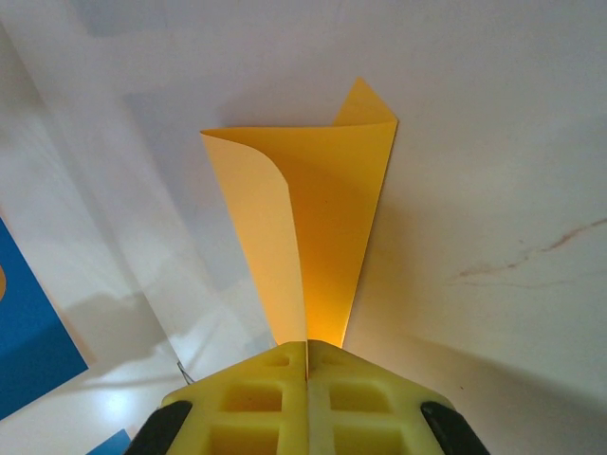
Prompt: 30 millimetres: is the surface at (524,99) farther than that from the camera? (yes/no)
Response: yes

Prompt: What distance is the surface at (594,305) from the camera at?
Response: approx. 64 millimetres

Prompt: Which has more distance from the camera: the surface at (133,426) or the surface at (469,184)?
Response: the surface at (133,426)

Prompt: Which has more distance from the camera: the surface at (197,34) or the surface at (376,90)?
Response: the surface at (197,34)

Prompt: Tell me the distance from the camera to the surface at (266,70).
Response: approx. 106 millimetres

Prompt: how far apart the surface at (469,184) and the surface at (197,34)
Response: approx. 105 millimetres

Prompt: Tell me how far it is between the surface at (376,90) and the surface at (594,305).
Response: approx. 58 millimetres

